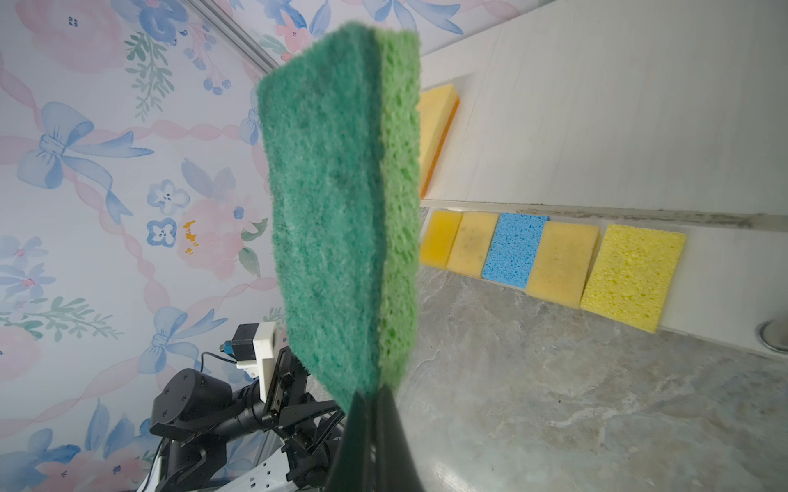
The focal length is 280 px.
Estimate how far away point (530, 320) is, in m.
0.49
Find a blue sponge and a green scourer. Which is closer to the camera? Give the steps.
Blue sponge: at (518, 231), depth: about 47.3 cm
Green scourer: at (340, 99), depth: about 7.2 cm
Depths: 7.2 < 47.3
Answer: green scourer
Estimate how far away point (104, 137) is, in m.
0.53
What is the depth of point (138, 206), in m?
0.57
